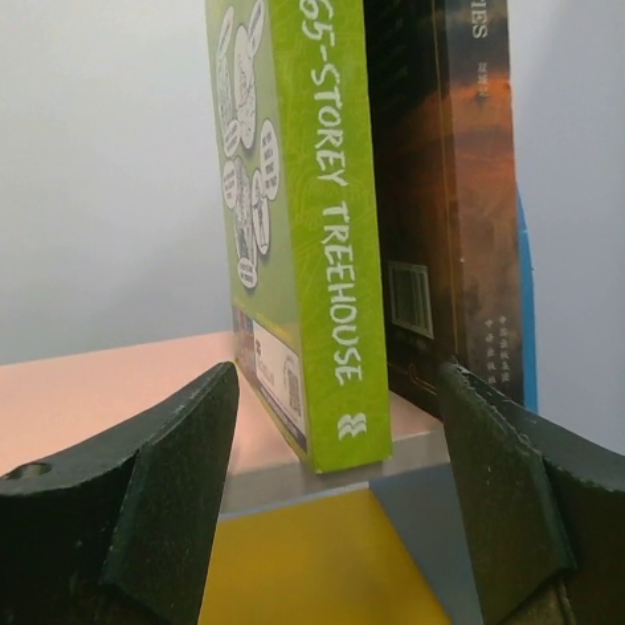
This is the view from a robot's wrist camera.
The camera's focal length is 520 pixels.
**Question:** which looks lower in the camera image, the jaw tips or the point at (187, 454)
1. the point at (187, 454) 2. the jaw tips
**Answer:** 1

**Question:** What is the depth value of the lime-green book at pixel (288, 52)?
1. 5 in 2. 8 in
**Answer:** 1

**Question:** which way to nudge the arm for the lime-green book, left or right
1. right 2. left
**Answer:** 2

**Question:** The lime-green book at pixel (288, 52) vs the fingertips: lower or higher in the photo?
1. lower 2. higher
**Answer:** 2

